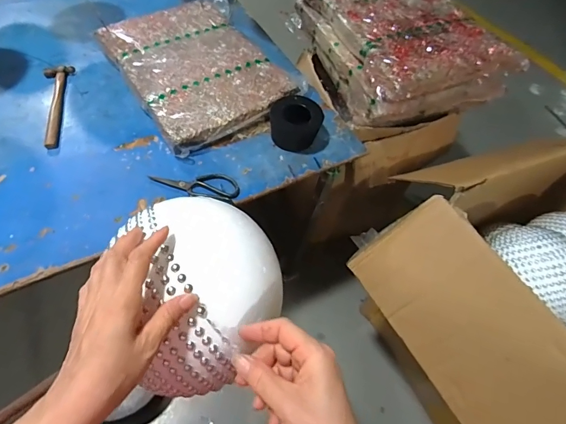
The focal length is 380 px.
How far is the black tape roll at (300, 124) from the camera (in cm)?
87.6
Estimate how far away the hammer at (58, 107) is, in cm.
91.3
